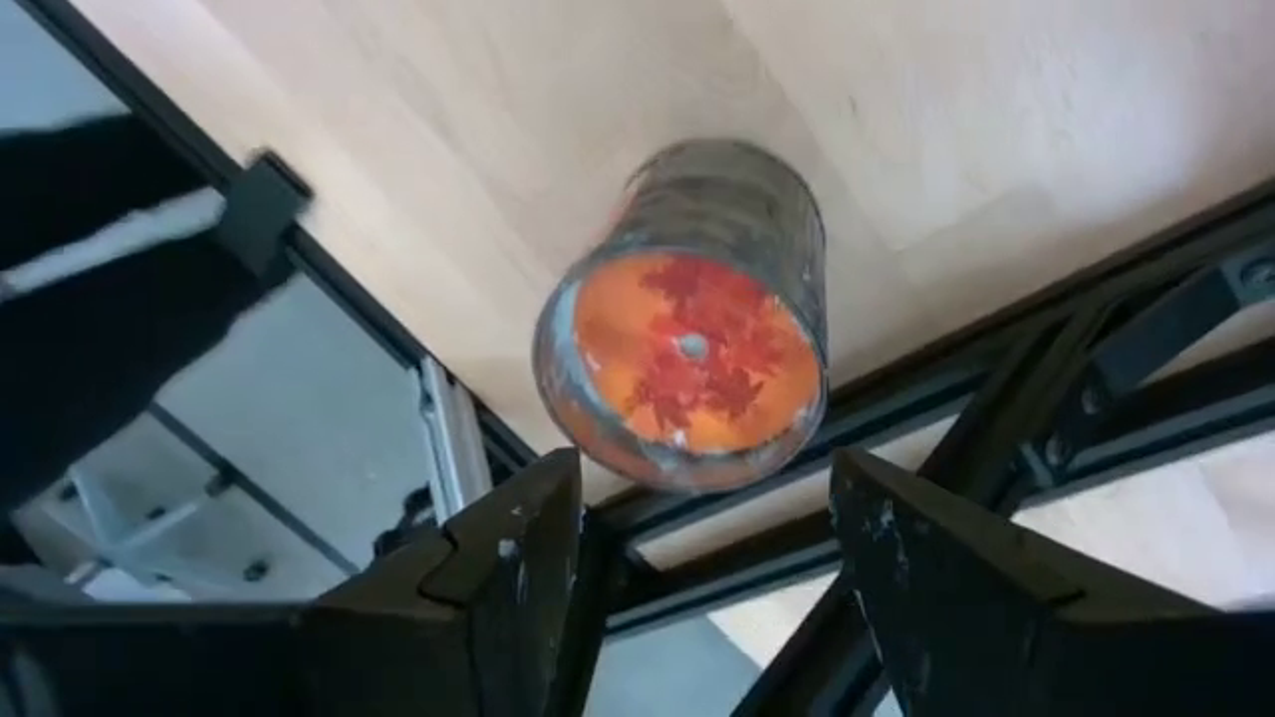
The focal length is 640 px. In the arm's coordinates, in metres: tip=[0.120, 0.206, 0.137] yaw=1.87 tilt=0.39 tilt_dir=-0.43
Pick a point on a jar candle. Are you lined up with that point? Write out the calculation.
Jar candle: at (686, 317)
Where the gripper would land: (747, 308)
Offset right in the picture ≈ -0.014 m
Offset up in the picture ≈ -0.005 m
Picture right, in the arm's axes = (cos(yaw), sin(yaw)) = (cos(1.87), sin(1.87)) = (-0.295, 0.956)
Picture up, in the arm's axes = (-sin(yaw), cos(yaw)) = (-0.956, -0.295)
Move = offset right × picture right + offset up × picture up = -0.014 × (-0.295, 0.956) + (-0.005) × (-0.956, -0.295) = (0.009, -0.012) m
Target = tip + move = (0.120, 0.206) + (0.009, -0.012) = (0.129, 0.194) m
Length of the move = √(0.009² + (-0.012)²) = 0.015 m
Lined up (within 0.02 m)? 0.015 < 0.02, so yes
